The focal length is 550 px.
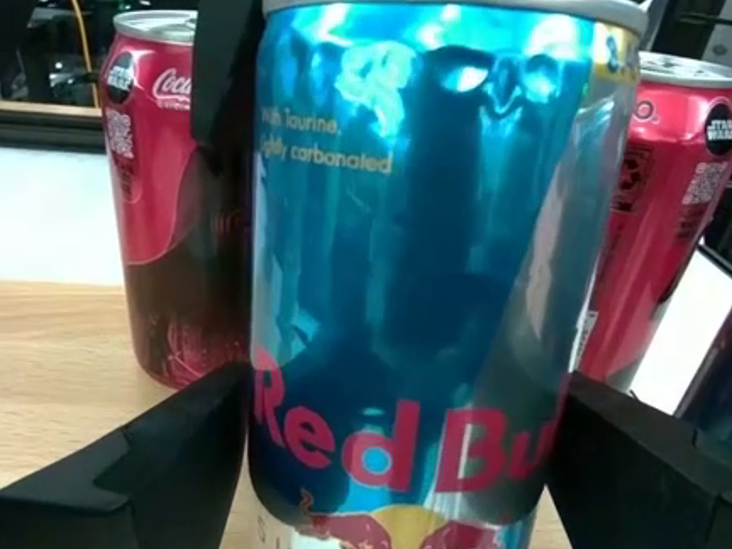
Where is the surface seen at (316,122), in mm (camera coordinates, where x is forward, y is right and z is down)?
(66, -6, -18)

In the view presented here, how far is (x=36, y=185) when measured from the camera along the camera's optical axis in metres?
0.450

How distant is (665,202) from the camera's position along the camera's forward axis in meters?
0.161

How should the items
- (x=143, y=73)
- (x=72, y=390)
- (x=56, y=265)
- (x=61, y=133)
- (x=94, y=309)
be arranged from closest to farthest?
(x=143, y=73) < (x=72, y=390) < (x=94, y=309) < (x=56, y=265) < (x=61, y=133)

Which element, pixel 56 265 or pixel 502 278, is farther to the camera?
pixel 56 265

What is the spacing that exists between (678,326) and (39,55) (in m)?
2.052

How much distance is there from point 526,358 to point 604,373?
0.138 metres

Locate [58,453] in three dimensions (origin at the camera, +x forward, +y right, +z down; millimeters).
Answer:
(165, -97, 56)

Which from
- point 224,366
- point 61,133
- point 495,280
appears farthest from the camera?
point 61,133

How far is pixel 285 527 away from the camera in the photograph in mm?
85

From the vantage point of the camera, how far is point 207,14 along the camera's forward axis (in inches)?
3.27

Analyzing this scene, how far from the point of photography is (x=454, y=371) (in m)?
0.071

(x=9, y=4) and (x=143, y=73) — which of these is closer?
(x=9, y=4)

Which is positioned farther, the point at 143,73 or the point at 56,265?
the point at 56,265

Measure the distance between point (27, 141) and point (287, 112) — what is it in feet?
1.874

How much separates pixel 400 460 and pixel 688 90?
0.136m

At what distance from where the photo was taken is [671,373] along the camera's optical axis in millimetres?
322

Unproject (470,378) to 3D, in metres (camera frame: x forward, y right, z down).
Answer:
(0.072, 0.013, 0.014)

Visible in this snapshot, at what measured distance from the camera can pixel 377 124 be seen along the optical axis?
6.3cm

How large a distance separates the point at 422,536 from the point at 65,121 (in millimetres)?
617

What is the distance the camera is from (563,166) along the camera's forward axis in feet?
0.215

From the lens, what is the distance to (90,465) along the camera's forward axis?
6.1 centimetres

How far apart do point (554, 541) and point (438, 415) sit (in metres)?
0.116
